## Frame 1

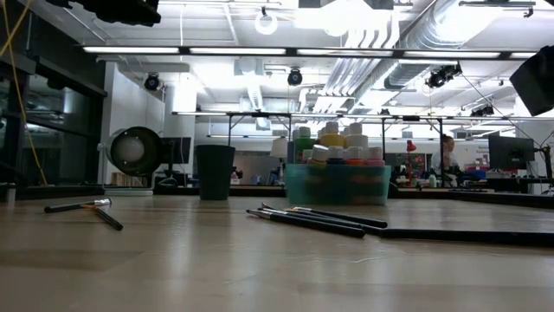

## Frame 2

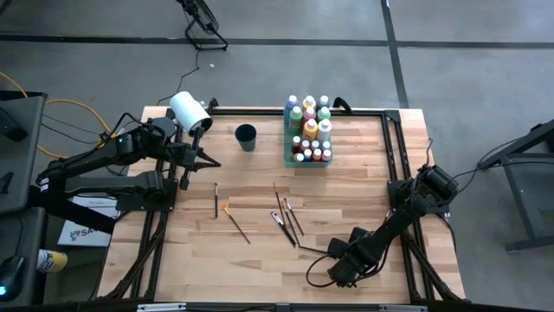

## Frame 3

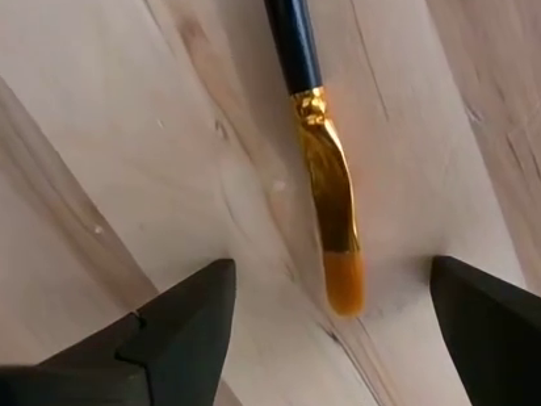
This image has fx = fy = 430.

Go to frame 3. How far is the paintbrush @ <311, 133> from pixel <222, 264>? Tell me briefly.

The straight-line distance between the paintbrush @ <311, 133> and pixel <222, 264> is 3.6 centimetres.

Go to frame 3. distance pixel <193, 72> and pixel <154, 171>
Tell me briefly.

The segment joining pixel <193, 72> and pixel <154, 171> has a length of 2.3 centimetres.

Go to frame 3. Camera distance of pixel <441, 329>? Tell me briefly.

From the lens, pixel <441, 329> is about 9.7 centimetres away.

